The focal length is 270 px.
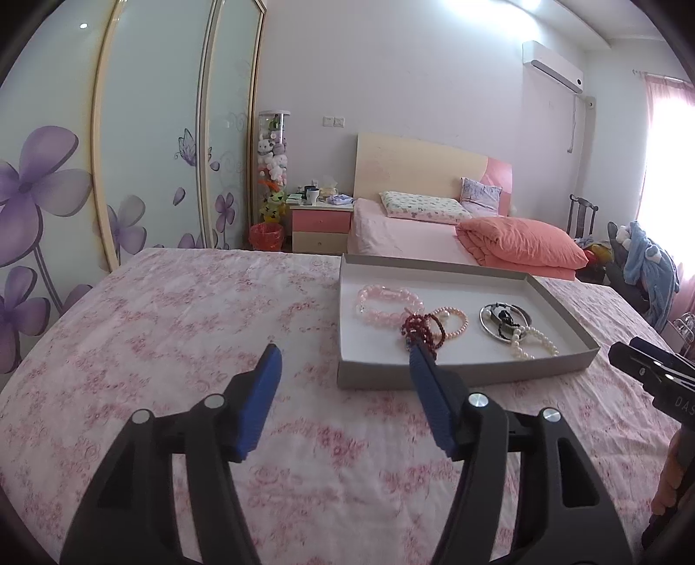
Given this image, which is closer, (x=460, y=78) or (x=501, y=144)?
(x=460, y=78)

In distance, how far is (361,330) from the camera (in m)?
0.281

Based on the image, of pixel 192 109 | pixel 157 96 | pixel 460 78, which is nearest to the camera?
pixel 157 96

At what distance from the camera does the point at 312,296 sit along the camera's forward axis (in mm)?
334

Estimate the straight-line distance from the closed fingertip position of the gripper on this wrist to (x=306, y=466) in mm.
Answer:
94

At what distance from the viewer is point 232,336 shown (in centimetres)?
25.5

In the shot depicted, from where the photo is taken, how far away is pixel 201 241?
137.5 centimetres

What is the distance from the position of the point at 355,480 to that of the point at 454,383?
11.7 cm

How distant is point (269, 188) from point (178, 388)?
6.553ft

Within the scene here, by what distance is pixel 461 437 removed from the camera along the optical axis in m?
0.061

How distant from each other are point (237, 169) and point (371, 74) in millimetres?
1326

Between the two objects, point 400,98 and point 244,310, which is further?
point 400,98

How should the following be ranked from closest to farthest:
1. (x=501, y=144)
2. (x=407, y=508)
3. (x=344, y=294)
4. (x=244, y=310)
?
(x=407, y=508)
(x=244, y=310)
(x=344, y=294)
(x=501, y=144)

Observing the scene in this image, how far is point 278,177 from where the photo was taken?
1.896m

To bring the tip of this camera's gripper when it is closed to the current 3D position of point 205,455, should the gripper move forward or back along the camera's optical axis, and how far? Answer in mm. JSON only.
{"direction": "back", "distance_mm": 81}

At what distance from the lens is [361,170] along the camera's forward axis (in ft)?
6.588

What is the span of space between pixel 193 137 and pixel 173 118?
0.719 feet

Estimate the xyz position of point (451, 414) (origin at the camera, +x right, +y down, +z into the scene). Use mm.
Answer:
(31, 39, 68)

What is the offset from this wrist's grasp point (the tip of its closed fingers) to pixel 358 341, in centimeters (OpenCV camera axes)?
(1.2, 2.3, 13.5)

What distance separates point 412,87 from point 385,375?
2.347 metres

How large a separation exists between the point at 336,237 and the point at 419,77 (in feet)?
5.165

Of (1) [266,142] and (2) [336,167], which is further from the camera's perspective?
(2) [336,167]

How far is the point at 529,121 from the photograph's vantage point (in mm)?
1799

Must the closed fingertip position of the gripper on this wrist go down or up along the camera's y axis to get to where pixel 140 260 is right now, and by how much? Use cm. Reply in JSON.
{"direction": "up", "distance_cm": 7.8}

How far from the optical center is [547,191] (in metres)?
2.140

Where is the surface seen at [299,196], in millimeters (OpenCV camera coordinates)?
(-363, -668, 1947)

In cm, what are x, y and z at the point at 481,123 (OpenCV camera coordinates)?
(120.8, -144.0, 185.7)
